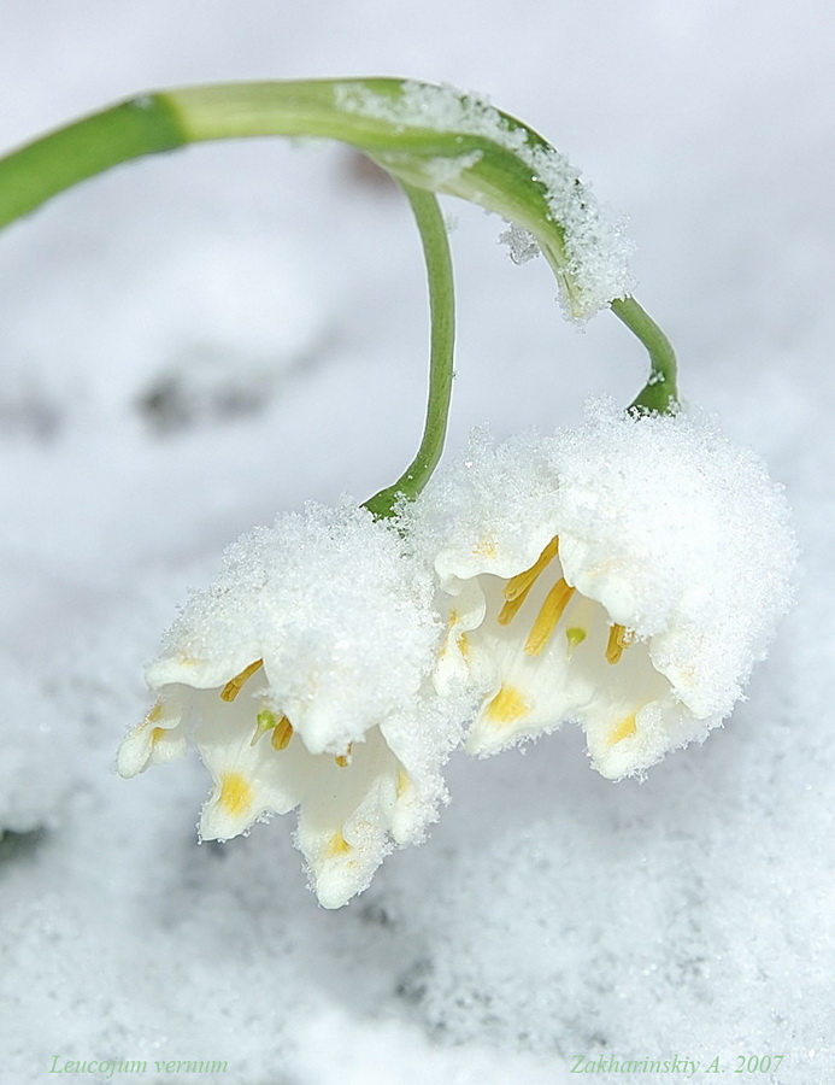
> Whats the length of the flower cluster at (475, 631)
4.5 cm
> What's the depth of the green stem at (437, 353) in this frame?
14.9 cm
> Along the viewing direction, how far away is the flower cluster at (475, 631)?
15.3 cm
